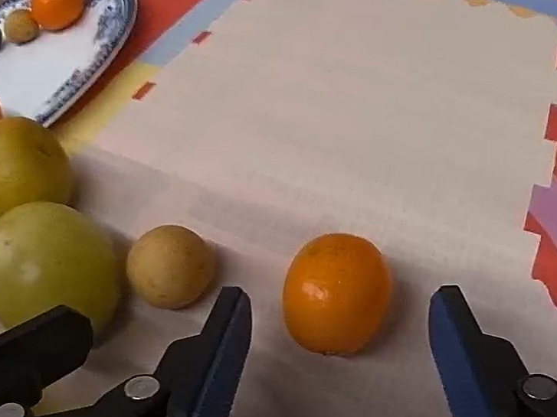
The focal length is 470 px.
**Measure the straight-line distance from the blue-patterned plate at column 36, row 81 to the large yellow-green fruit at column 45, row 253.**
6.8 inches

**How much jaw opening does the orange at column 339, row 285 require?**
1.1 inches

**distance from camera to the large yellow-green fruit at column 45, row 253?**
4.5 inches

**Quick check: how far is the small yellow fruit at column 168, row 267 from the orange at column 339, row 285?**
2.0 inches

